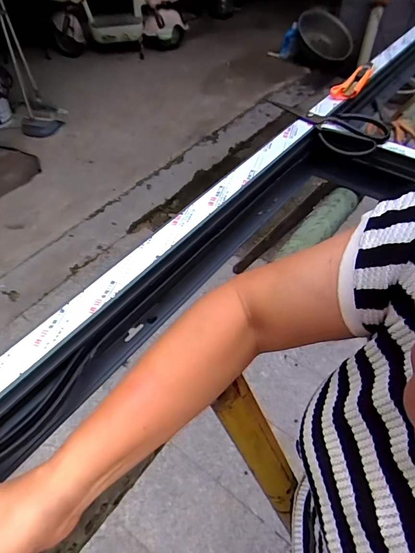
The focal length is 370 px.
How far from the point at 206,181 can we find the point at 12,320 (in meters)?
1.557

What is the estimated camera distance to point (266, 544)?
1.222 m

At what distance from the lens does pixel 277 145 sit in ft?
1.971

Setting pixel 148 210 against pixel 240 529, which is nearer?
pixel 240 529

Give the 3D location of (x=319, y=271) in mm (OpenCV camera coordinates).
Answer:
(94, -4, 315)

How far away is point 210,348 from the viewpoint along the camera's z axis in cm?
34.0

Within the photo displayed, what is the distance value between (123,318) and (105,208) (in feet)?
6.506

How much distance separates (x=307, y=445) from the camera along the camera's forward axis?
33.1cm

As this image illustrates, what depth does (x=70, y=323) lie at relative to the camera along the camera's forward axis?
37.4 cm

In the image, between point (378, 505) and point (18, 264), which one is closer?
point (378, 505)

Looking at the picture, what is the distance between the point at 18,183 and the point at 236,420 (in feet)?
7.961

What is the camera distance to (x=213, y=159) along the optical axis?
2838 mm

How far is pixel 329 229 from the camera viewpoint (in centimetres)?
59.6

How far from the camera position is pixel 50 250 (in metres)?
1.996

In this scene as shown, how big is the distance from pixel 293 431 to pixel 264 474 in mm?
1053

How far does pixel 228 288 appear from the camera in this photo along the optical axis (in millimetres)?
364

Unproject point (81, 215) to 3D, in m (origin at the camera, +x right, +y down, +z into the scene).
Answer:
(-0.770, -0.374, 2.282)

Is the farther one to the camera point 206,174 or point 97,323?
point 206,174

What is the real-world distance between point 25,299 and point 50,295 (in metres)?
0.113

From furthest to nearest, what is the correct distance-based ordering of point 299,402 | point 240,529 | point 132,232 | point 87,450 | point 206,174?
point 206,174 > point 132,232 > point 299,402 > point 240,529 > point 87,450

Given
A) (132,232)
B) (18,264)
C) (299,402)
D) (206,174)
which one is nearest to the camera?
(299,402)

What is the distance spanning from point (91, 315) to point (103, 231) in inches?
73.28

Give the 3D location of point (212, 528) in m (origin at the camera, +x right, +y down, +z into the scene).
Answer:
(0.015, 0.837, 1.239)
